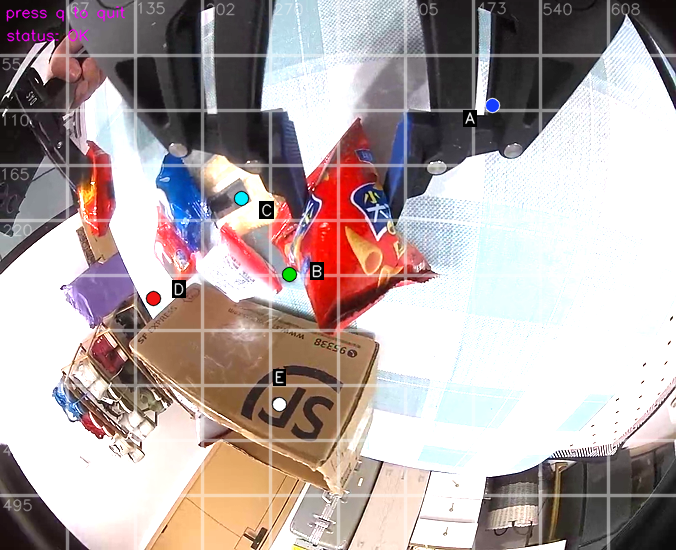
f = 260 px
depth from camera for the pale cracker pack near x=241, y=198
around 16 cm
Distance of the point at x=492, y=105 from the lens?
around 6 cm
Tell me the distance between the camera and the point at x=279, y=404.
around 16 cm
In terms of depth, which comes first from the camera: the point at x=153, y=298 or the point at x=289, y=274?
the point at x=289, y=274
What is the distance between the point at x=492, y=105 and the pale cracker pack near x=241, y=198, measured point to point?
around 15 cm
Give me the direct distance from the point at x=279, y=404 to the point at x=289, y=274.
around 10 cm
